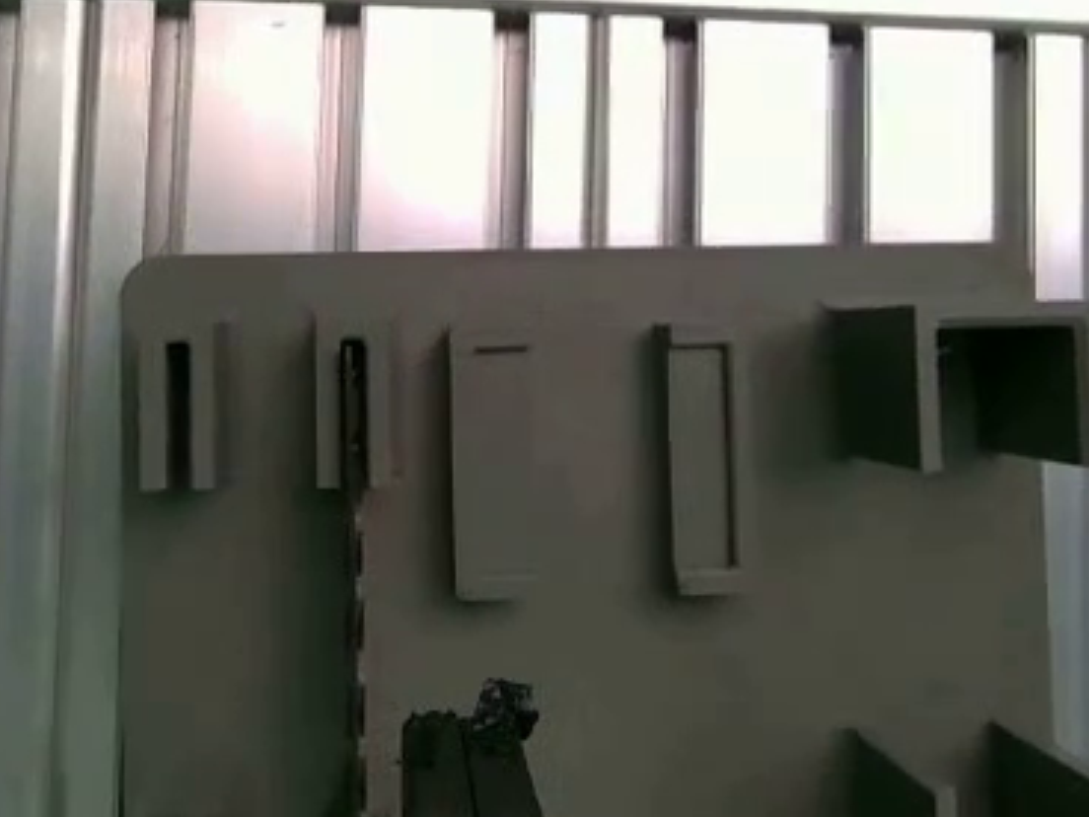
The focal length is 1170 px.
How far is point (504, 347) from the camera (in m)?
0.25
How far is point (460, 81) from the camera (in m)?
0.27
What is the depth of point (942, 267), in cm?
26.9
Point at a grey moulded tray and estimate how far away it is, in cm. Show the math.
Position in the image: (711, 495)
Endpoints: (125, 600), (1046, 600)
Size in pixels = 1046 - 125 = 921 px
Physical size ≈ 20.7 cm
Depth = focal length × physical size / size in pixels = 1170 × 20.7 / 921 = 26.3 cm
